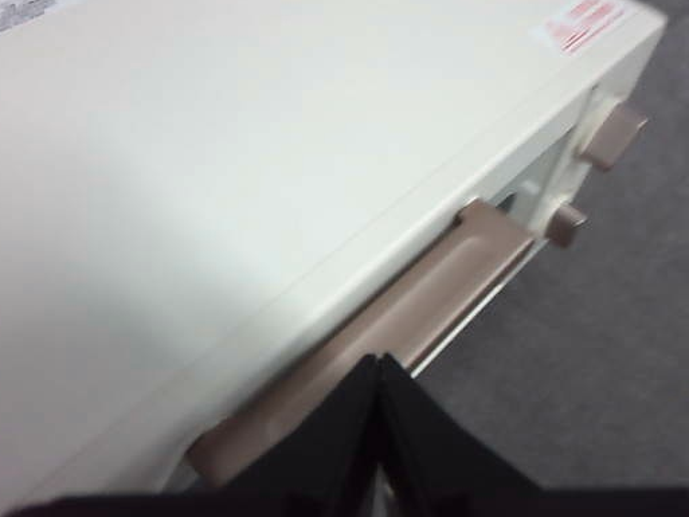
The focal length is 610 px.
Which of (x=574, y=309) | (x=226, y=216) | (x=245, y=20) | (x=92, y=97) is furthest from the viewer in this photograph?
(x=574, y=309)

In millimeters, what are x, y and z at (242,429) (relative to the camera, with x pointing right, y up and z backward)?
(-28, -47, -172)

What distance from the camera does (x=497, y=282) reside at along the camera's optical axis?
21.0 centimetres

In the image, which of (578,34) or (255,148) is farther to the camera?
(578,34)

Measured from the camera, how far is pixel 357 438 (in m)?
0.095

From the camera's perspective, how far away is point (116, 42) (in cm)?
24.2

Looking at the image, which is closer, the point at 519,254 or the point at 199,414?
the point at 199,414

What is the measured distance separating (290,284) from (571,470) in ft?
0.854

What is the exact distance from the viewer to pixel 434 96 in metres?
0.232

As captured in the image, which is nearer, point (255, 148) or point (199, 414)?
point (199, 414)

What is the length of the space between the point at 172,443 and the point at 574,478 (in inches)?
10.93

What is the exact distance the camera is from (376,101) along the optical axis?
229 mm

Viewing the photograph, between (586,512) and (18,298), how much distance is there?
16.8 centimetres

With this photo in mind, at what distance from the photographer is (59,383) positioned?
0.164 metres

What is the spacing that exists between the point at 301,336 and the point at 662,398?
1.016 feet

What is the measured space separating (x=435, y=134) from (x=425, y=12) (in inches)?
2.93

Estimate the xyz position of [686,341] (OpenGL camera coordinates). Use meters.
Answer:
(0.235, -0.057, -0.410)

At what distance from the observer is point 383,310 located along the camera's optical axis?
19.6cm

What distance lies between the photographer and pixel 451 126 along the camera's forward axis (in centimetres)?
22.3

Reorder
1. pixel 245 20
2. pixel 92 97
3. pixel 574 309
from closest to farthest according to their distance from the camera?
1. pixel 92 97
2. pixel 245 20
3. pixel 574 309

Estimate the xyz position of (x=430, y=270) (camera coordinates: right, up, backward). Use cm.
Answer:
(2.9, -0.4, -20.6)

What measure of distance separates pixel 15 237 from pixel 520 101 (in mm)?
181

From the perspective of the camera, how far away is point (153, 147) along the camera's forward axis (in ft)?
0.695
